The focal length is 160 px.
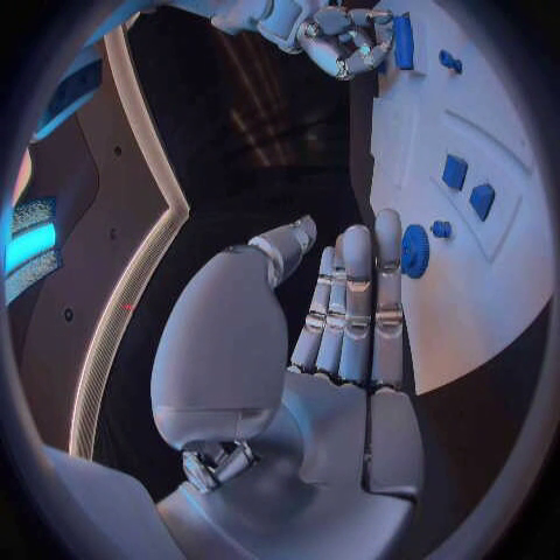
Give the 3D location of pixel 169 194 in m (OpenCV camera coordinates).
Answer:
(-1.368, -0.845, 1.529)

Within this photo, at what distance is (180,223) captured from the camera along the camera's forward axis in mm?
1702

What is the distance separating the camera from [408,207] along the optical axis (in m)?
0.184

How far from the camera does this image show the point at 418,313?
0.171m

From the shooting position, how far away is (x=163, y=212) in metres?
1.533

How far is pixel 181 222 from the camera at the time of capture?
67.64 inches

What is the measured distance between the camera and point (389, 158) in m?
0.220

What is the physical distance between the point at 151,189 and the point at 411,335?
2.213 metres

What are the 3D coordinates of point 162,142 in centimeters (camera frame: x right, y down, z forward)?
(-139.4, -129.3, 126.0)

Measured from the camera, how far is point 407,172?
17.0cm

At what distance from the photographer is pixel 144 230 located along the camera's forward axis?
1358mm

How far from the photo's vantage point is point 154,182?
1.327 metres

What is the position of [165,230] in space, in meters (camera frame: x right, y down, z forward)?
(-1.390, -0.479, 1.539)
